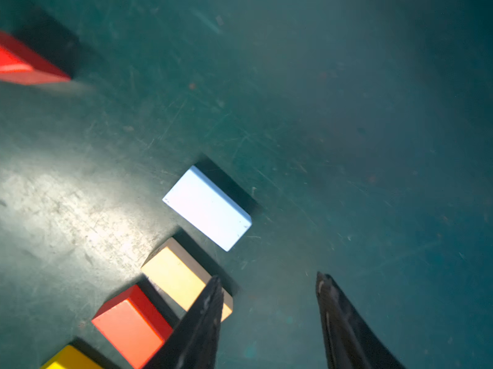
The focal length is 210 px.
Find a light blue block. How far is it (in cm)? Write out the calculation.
Position in the image: (194, 197)
Opposite edges: (177, 182), (240, 237)
Size in pixels = √((240 - 177)² + (237 - 182)²) = 84 px
Actual size ≈ 5.9 cm
Distance from the camera = focal length · actual size / size in pixels = 210 · 5.9 / 84 = 14.8 cm
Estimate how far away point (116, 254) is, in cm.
16.0
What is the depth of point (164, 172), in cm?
15.6
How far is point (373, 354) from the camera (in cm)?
4.8
